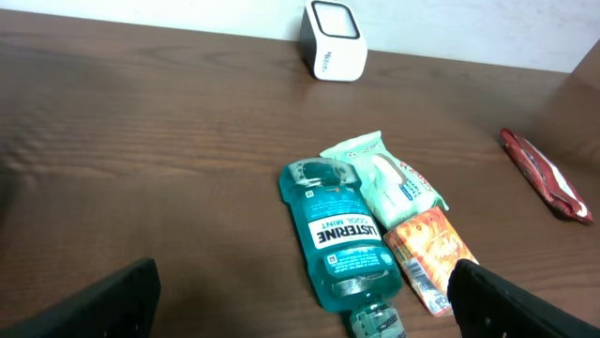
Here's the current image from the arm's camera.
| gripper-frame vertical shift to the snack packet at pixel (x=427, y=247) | 87 mm down |
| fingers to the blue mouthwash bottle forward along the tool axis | 92 mm |
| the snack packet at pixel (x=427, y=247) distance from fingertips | 176 mm |
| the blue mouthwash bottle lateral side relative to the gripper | right |
